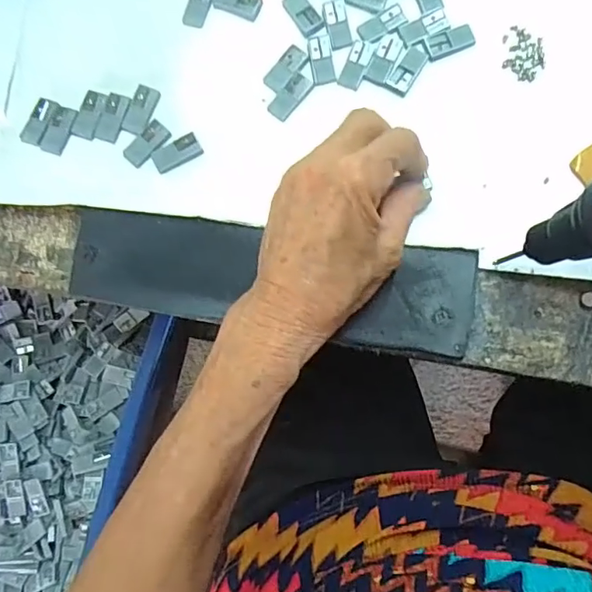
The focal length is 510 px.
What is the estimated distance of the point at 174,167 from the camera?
0.949 ft

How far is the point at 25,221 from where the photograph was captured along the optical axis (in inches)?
11.47

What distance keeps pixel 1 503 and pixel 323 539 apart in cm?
25.2

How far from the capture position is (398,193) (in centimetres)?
25.4

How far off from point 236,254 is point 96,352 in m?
0.198

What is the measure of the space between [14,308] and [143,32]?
24.7 centimetres

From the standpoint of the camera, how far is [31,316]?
0.417 m

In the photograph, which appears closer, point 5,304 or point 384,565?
point 384,565

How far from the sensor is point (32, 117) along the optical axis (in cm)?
29.5

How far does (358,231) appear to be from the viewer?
0.218 metres

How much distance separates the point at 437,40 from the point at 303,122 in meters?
0.091

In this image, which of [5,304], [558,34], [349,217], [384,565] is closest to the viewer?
[349,217]

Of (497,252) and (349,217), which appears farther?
(497,252)

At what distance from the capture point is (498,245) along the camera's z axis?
26.6 cm

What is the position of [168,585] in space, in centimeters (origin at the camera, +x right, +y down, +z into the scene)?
(-5.4, 12.3, 21.7)

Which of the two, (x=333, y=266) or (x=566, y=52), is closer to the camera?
(x=333, y=266)

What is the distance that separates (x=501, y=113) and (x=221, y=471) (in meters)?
0.241

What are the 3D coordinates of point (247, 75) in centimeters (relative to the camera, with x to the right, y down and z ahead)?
(-2.8, -12.9, 29.7)

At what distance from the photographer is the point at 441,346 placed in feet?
0.848

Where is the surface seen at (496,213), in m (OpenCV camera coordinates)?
(0.108, -0.044, 0.273)

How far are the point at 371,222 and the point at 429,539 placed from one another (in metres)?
0.191

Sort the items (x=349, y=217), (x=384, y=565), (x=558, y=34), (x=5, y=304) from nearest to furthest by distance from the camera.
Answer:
(x=349, y=217)
(x=384, y=565)
(x=558, y=34)
(x=5, y=304)

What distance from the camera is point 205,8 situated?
30.5 centimetres
